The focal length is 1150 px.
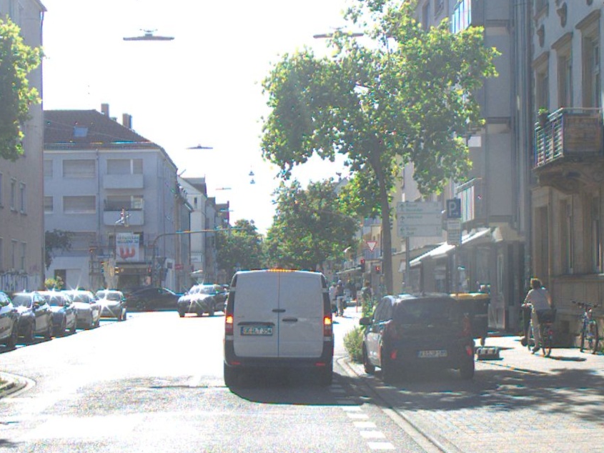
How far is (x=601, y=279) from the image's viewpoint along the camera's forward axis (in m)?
26.1

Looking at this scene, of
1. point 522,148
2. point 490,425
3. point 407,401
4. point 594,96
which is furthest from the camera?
point 522,148

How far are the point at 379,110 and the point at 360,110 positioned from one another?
0.51 m

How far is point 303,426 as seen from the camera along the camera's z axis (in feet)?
44.6

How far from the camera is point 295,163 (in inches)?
999

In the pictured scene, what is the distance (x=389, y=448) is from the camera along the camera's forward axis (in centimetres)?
1170

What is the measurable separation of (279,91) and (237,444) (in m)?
14.9

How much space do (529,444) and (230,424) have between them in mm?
3715

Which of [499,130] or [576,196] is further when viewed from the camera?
[499,130]

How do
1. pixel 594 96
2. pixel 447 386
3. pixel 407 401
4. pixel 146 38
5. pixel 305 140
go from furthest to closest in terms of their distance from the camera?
pixel 146 38 > pixel 305 140 > pixel 594 96 > pixel 447 386 > pixel 407 401

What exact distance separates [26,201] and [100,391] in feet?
130

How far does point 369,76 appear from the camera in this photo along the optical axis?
25259mm

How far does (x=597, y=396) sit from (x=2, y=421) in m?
8.13

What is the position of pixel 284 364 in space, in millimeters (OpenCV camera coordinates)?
(-289, 2127, 18628)

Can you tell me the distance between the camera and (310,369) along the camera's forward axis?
1907 centimetres

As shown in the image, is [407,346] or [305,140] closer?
[407,346]

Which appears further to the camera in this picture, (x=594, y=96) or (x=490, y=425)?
(x=594, y=96)

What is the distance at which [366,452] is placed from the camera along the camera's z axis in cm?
1133

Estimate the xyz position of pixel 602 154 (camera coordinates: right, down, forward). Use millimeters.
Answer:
(6573, -1491, 25443)

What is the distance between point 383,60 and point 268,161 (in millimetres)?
4611

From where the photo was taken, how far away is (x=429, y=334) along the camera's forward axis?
1994 cm

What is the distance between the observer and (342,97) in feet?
80.5

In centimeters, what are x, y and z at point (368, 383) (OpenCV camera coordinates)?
(119, 267, 2056)
